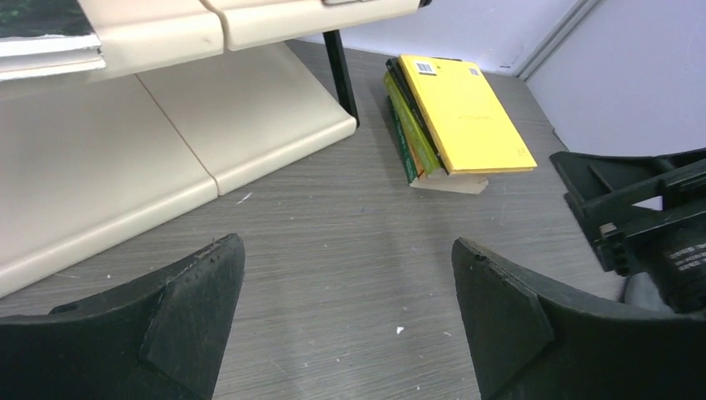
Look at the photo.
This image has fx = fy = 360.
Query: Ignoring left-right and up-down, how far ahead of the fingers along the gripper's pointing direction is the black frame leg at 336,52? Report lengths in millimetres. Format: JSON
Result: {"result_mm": 405}
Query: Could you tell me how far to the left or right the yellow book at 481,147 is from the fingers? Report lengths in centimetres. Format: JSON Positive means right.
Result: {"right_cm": 17.8}
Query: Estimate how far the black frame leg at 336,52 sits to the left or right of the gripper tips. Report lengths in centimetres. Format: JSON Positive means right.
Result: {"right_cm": -2.0}
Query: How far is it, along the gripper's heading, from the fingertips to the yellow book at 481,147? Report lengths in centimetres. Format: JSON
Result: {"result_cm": 28.9}
